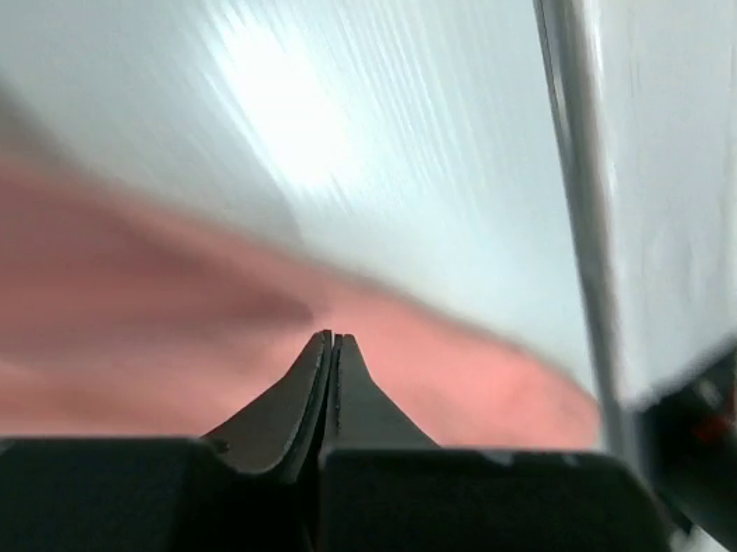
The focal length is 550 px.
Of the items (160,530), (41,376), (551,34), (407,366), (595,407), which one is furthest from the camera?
(595,407)

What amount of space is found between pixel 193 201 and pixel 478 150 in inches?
3.69

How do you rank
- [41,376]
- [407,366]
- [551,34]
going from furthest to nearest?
[407,366] > [551,34] > [41,376]

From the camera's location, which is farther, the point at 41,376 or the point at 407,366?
the point at 407,366

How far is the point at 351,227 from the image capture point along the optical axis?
6.69 inches

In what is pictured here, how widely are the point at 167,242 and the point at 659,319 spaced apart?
0.241m

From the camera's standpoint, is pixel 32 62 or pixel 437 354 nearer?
pixel 32 62

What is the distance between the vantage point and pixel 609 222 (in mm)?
226

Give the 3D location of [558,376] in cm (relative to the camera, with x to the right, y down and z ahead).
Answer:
(9.1, 4.8, 26.4)

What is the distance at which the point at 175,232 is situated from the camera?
0.471 ft

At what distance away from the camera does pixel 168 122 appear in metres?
0.131

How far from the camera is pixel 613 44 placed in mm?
184

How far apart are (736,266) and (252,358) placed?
257 mm

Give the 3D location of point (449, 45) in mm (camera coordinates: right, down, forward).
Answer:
(24, -67, 160)

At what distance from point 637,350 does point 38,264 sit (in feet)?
0.876

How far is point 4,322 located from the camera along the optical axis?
0.432 feet

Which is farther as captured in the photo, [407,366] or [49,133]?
[407,366]

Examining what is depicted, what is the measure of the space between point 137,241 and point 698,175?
9.04 inches

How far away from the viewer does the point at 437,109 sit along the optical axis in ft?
0.549

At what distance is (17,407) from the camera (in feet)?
0.467

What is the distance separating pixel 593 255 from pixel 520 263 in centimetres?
4.3

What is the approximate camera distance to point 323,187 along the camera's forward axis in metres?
0.160

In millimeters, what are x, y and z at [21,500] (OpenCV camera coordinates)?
(-20, 13, 31)
